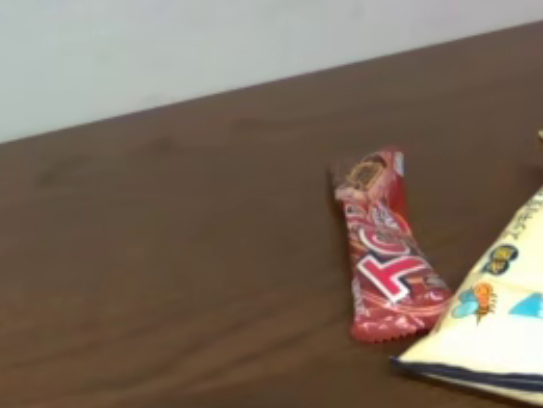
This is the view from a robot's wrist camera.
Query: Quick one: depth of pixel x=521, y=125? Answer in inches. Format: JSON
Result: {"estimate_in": 20.3}
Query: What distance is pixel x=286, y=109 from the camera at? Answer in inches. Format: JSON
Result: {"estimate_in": 22.5}
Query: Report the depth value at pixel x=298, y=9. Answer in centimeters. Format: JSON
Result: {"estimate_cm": 59.8}
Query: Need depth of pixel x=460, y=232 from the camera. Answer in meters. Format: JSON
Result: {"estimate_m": 0.414}
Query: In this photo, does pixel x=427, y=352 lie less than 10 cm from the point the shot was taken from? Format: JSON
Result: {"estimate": false}
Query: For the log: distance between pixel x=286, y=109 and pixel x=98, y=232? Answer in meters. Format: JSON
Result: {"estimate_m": 0.205}
